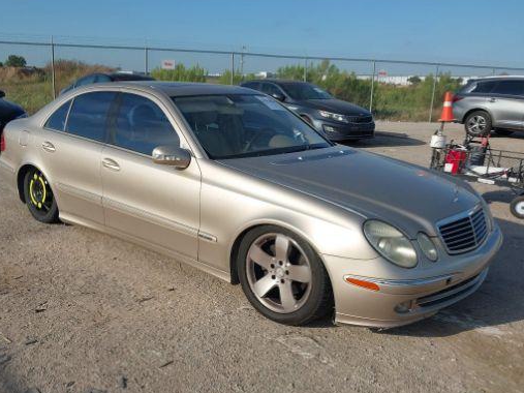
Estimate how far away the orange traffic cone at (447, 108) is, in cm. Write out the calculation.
Edges: (451, 91), (445, 122)
Physical size ≈ 38.5 cm
Apparent size = √((451 - 445)² + (122 - 91)²) = 32 px
Focal length ≈ 580 px
Depth = focal length × physical size / apparent size = 580 × 38.5 / 32 = 697.8 cm
